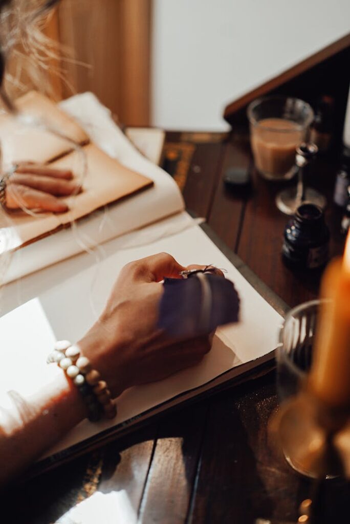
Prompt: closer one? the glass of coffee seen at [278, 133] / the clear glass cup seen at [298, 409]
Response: clear glass cup

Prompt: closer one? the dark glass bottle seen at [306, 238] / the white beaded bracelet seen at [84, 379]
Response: white beaded bracelet

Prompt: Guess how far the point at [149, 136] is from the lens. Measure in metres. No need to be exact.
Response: 0.90

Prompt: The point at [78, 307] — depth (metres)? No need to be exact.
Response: 0.66

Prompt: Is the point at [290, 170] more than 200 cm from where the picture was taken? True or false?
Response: False.

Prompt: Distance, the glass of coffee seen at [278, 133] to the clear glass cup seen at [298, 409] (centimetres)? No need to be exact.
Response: 37

